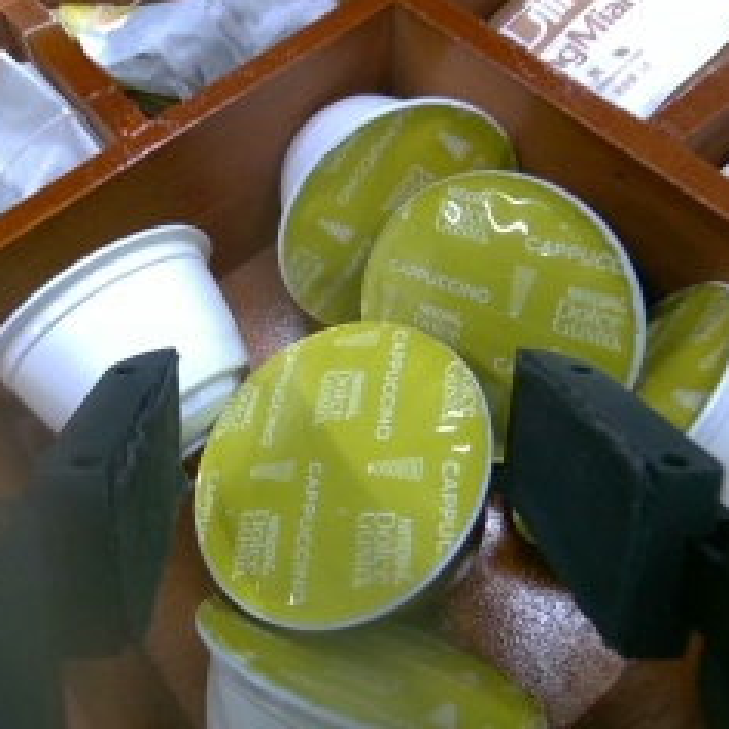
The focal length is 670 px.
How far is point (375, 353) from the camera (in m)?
0.117
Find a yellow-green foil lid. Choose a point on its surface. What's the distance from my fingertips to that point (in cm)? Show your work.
Where the fingertips would meet: pixel (339, 396), depth ≈ 11.2 cm
Yellow-green foil lid: pixel (344, 474), depth ≈ 10.6 cm
Forward = object depth - fingertip depth = 10.6 - 11.2 = -0.6 cm
Right of the fingertips ≈ 0.0 cm
Down from the fingertips ≈ 1.2 cm
Straight-line distance = √(forward² + right² + down²) = √((-0.6)² + 0.0² + 1.2²) = 1.3 cm
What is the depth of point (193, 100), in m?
0.134
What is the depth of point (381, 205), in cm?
13.4
